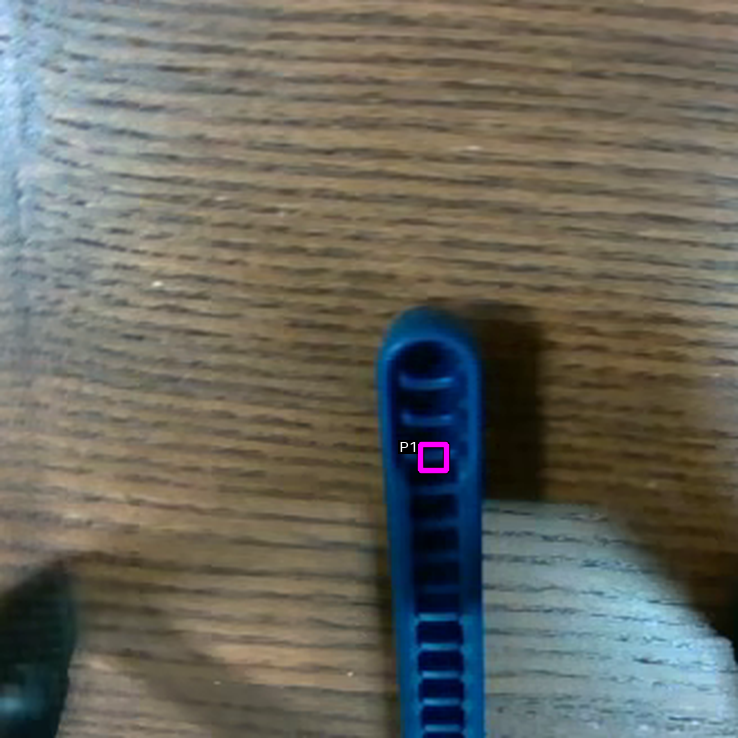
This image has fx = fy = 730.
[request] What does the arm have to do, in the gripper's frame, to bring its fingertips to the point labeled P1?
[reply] Right: 2 mm, up: 27 mm, back: 7 mm.
